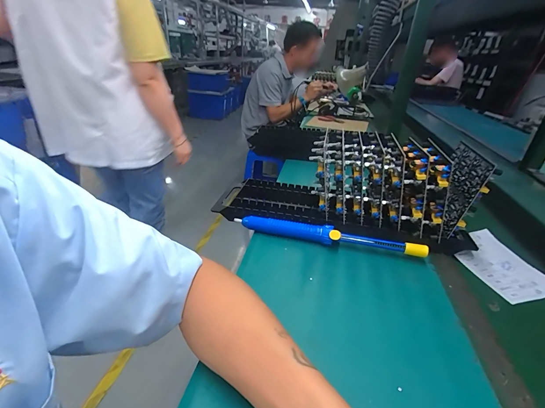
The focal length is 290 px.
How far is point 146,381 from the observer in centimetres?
103.7

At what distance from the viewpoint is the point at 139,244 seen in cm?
28.1

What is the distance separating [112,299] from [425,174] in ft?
1.40

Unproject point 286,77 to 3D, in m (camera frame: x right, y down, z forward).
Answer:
(0.081, -0.737, 1.684)

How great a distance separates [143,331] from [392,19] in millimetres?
1449

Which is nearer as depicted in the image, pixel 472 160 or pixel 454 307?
pixel 454 307

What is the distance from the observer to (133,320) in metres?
0.27

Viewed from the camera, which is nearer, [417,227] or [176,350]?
[417,227]

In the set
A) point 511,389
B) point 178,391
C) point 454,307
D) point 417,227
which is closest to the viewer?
point 511,389

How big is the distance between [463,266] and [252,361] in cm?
39.8

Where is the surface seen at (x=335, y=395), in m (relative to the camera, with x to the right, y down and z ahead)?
(0.047, 0.142, 0.215)

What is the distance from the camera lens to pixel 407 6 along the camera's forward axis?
1.06 meters

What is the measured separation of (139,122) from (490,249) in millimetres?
989

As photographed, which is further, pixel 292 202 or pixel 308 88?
pixel 308 88

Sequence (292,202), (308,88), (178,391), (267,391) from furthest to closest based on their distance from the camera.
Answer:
1. (308,88)
2. (178,391)
3. (292,202)
4. (267,391)

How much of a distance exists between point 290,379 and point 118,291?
0.540ft

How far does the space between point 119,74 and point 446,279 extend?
39.43 inches

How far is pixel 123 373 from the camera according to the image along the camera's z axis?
1.03m

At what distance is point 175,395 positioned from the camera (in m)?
1.04

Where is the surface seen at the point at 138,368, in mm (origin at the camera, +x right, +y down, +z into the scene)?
(-486, 598, 1052)

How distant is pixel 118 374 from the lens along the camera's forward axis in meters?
1.02

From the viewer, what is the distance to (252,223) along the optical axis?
0.52 metres

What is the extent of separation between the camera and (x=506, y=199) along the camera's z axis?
68.9cm
